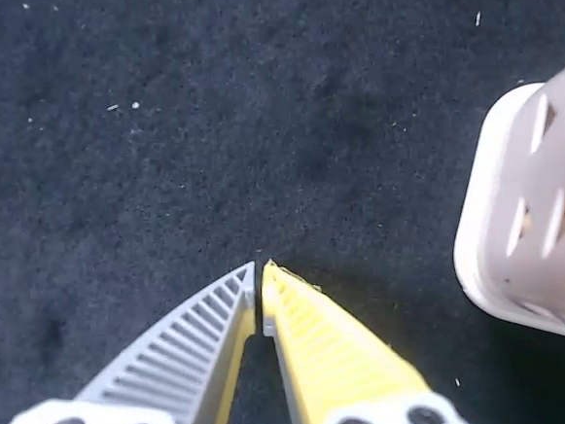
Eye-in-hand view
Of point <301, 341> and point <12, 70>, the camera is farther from point <12, 70>.
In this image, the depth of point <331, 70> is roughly 13.8 centimeters.
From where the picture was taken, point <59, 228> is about 13.6 centimeters away.
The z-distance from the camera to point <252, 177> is 13.6 centimeters.
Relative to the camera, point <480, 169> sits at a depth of 13.5 centimeters.
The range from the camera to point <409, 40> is 13.9 centimeters.
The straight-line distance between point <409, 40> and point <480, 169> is 4.6 centimeters.
